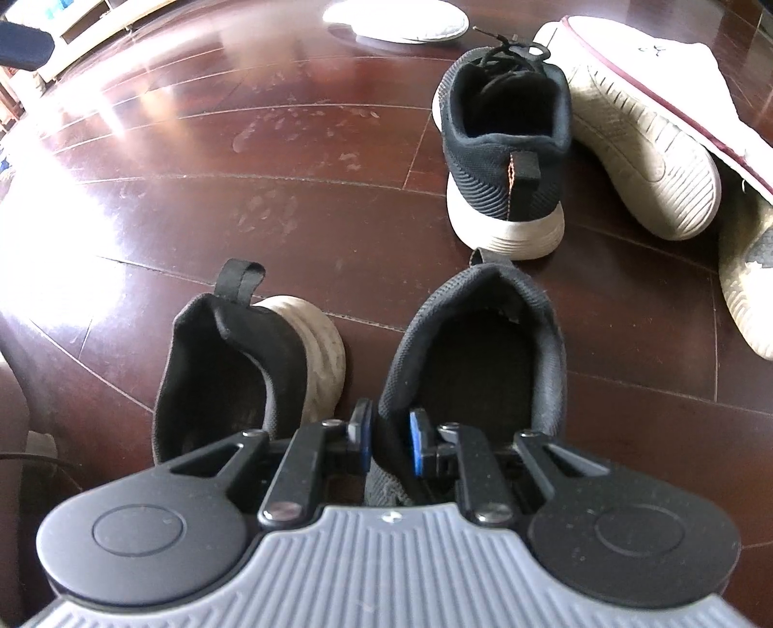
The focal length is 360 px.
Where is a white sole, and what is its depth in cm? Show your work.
Position in the image: (326, 356)
Endpoints: (287, 295), (333, 411)
Span in pixels = sqrt((333 - 287)**2 + (411 - 295)**2) = 125 px
Actual span ~ 7.9 cm
Depth = focal length * actual span / span in pixels = 360 * 7.9 / 125 = 22.8 cm
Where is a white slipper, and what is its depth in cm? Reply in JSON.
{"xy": [395, 20], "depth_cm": 35.5}
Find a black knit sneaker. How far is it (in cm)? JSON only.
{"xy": [266, 365], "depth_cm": 16.3}
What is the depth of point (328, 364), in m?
0.215
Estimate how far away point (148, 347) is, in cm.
25.7
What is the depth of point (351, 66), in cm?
36.1
